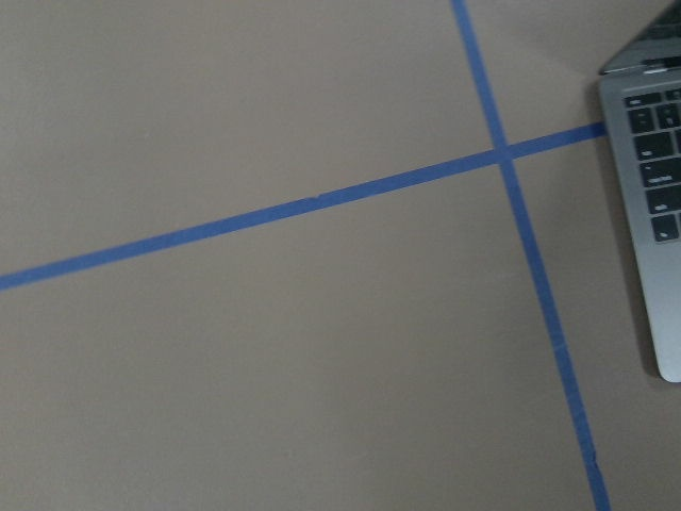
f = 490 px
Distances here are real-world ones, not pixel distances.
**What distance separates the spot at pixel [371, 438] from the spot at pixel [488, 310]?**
4.5 in

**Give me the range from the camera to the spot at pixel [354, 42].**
13.3 in

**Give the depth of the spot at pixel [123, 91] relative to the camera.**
13.1 in

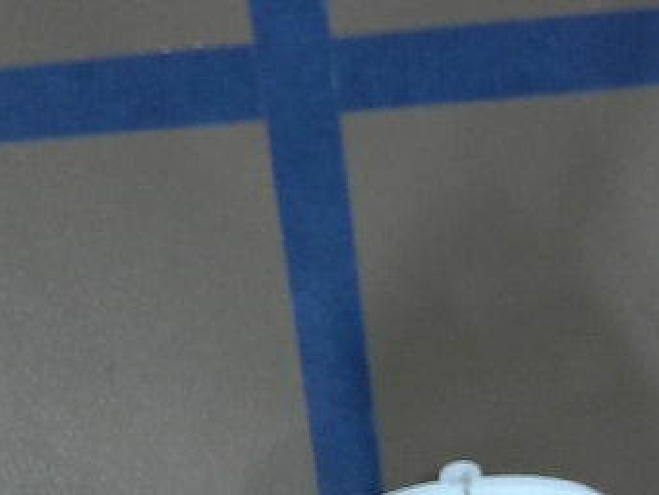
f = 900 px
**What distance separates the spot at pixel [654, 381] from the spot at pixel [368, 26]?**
2.6 in

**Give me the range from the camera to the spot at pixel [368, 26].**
4.7 in

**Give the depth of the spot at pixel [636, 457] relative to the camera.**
5.2 in

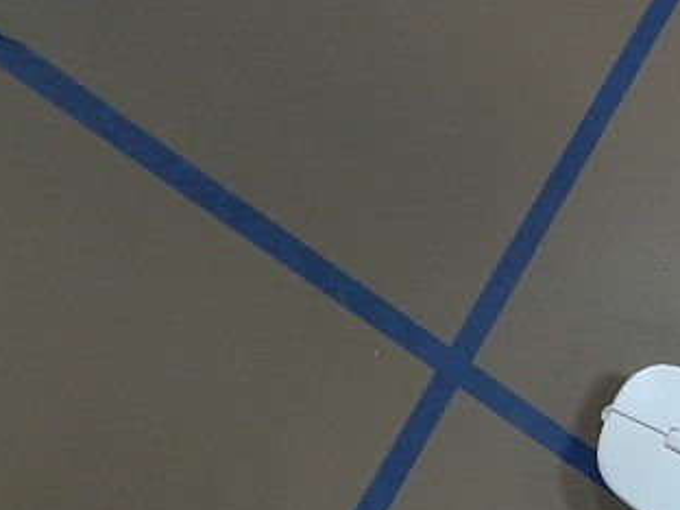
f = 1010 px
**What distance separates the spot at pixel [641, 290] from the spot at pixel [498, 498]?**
3.9 in

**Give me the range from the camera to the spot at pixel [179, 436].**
12.8 in

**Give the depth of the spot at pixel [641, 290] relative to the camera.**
14.9 in

